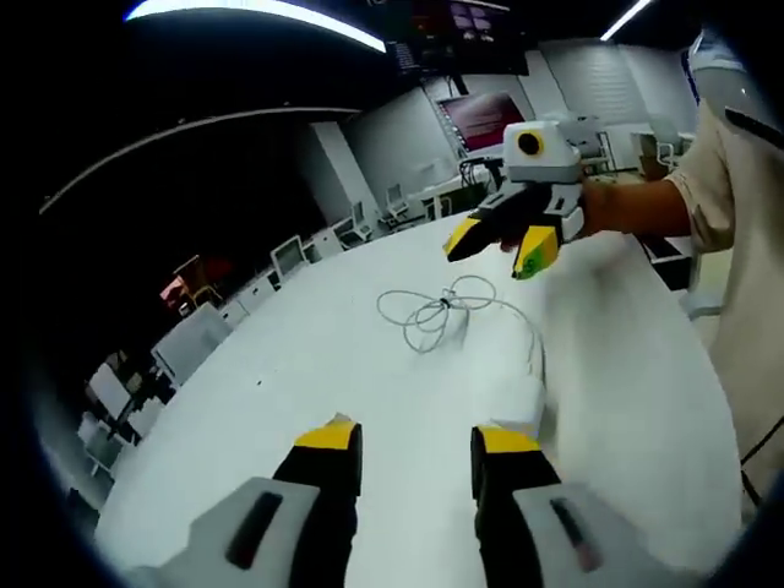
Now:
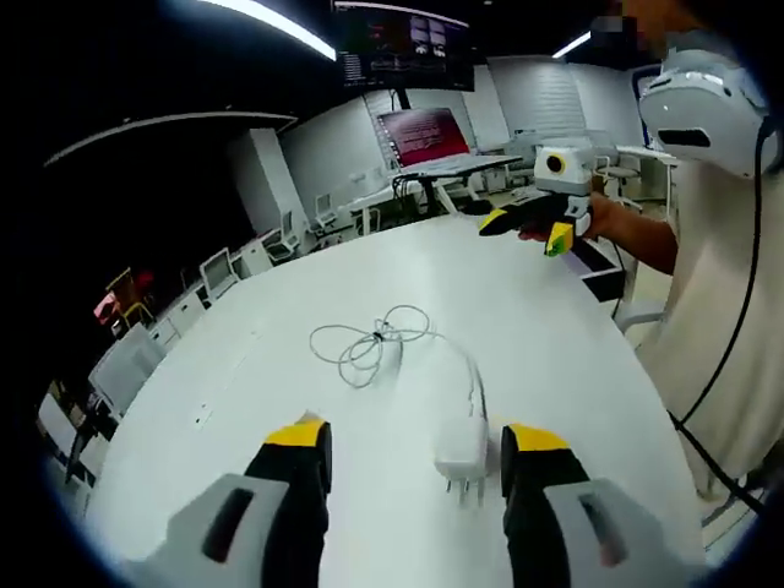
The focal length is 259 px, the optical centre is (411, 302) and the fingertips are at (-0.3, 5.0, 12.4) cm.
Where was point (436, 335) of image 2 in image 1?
[503, 303]
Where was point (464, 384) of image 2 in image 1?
[526, 349]
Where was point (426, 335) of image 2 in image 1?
[493, 303]
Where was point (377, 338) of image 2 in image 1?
[444, 304]
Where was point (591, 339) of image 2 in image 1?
[654, 316]
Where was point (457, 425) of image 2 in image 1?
[512, 391]
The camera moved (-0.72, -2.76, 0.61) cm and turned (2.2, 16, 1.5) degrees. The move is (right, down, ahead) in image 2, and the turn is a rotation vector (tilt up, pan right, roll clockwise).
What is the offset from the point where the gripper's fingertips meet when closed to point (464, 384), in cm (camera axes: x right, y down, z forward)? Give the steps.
Same point in image 1: (526, 349)
Lens distortion: small
With the camera's turn undone = (526, 349) rotated by (-2.2, -16, -1.5) degrees = (449, 353)
Parallax in y = 353 − 384 = -31 px
Pixels from centre = 353 − 302 = 51 px
Depth = (focal length × move down − pixels from centre × move ahead) / parallax = (259 × (-2.76) − 51 × 0.61) / (-31) = (-714.84 − 31.11) / (-31) = -745.95 / (-31) = 24.1 cm
Right of the camera ≈ 5.2 cm
Down from the camera ≈ 8.0 cm
From the fingertips = (right, down, depth) − fingertips = (5.2, 8.0, 24.1) − (-0.3, 5.0, 12.4) = (5.5, 3.0, 11.7) cm
Is that point where the fingertips would close? no
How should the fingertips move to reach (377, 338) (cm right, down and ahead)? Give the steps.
Same point in image 1: (444, 304)
Lens distortion: small
With the camera's turn undone = (444, 304) rotated by (-2.2, -16, -1.5) degrees = (371, 314)
Parallax in y = 314 − 338 = -24 px
Pixels from centre = 314 − 302 = 12 px
Depth = (focal length × move down − pixels from centre × move ahead) / parallax = (259 × (-2.76) − 12 × 0.61) / (-24) = (-714.84 − 7.32) / (-24) = -722.16 / (-24) = 30.1 cm
Right of the camera = (x − centre x) × depth / focal length = (377 − 411) × 30.1 / 259 = -4.0 cm
Down from the camera = (y − centre y) × depth / focal length = (338 − 302) × 30.1 / 259 = 4.2 cm
From the fingertips = (right, down, depth) − fingertips = (-4.0, 4.2, 30.1) − (-0.3, 5.0, 12.4) = (-3.7, -0.8, 17.7) cm
Is that point where the fingertips would close? no
